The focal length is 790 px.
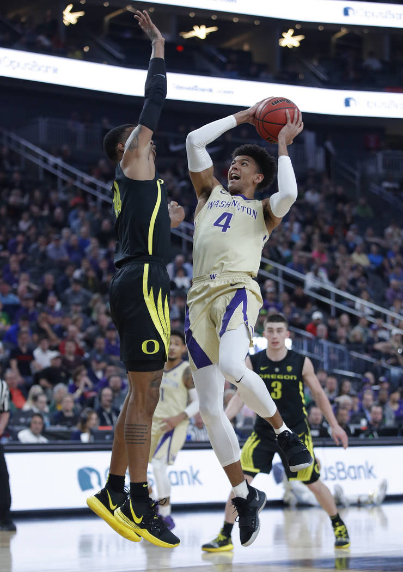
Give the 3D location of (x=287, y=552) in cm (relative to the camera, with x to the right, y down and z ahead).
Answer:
(75, 233, 691)

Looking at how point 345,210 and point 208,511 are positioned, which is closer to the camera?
point 208,511

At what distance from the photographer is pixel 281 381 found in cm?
804

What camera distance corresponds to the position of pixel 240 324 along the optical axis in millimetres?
5348

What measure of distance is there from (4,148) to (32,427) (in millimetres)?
11122

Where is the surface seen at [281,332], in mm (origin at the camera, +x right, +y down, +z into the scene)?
(828, 480, 8148)

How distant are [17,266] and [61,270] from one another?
1.11 metres

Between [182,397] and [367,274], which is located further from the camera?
[367,274]

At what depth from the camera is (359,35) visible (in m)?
29.0

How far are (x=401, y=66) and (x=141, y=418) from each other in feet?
78.7

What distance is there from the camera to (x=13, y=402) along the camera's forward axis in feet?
38.3

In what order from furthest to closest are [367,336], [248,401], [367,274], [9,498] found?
[367,274], [367,336], [9,498], [248,401]

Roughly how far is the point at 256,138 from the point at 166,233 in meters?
20.7

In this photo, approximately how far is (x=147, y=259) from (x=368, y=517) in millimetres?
6467

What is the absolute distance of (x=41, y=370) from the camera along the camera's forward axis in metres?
12.4

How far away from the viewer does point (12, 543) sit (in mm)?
7566

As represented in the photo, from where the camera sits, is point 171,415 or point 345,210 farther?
point 345,210

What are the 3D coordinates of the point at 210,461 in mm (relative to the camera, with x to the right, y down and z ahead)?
(126, 2459, 11062)

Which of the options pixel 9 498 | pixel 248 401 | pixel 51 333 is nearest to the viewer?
pixel 248 401

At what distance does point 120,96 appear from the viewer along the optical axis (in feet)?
66.2

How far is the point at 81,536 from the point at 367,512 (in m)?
4.34

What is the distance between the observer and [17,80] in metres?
18.6

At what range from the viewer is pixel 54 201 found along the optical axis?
18.2 m
